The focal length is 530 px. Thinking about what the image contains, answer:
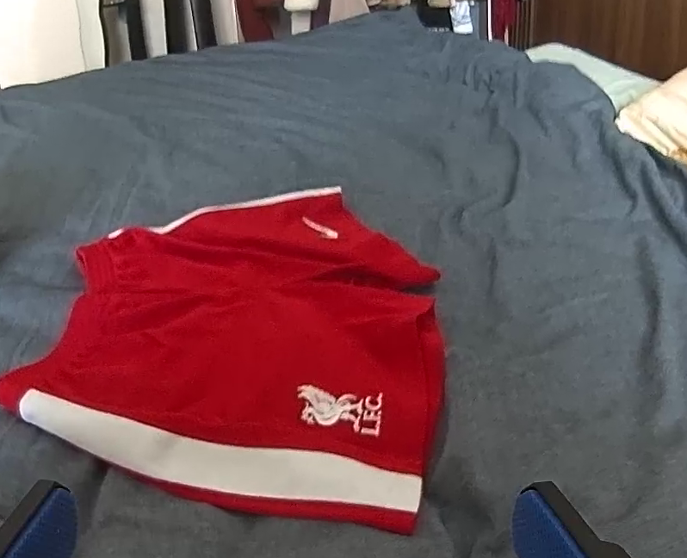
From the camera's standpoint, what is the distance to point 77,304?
0.40 metres

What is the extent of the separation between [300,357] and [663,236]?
0.42 metres

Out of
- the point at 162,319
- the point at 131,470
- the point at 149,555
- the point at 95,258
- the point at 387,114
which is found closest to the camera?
the point at 149,555

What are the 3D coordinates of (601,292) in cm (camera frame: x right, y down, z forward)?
(22.5, 0.8, 42.6)

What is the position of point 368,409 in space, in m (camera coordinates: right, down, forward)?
(0.015, 0.078, 0.315)

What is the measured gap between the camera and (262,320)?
38.7cm

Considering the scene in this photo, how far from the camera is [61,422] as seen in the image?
0.29 metres

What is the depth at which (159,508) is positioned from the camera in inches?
10.14

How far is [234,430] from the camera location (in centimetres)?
29.7

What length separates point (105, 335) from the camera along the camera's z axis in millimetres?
376

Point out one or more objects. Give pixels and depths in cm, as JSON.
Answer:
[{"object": "bed", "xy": [590, 335], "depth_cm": 38.1}, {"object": "red shorts", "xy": [236, 351], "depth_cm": 35.8}]

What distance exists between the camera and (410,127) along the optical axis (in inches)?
31.76

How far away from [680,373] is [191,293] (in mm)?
385

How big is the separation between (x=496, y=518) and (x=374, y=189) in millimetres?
432

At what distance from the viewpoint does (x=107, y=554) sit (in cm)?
22.6

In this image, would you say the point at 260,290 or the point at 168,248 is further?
the point at 168,248

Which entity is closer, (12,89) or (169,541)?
(169,541)

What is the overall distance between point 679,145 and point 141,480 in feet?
2.64
